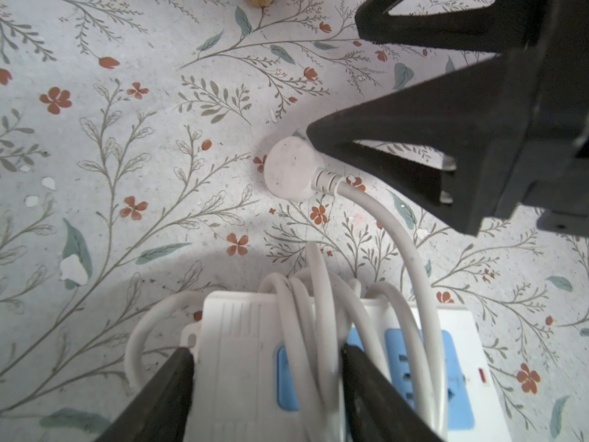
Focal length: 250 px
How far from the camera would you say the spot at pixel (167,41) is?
6.7 in
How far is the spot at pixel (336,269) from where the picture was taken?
6.4 in
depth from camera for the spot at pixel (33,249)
4.6 in
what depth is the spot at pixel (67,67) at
5.7 in
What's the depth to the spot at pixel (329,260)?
6.4 in
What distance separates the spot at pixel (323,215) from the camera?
6.7 in
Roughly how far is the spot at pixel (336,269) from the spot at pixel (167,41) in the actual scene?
7.5 in
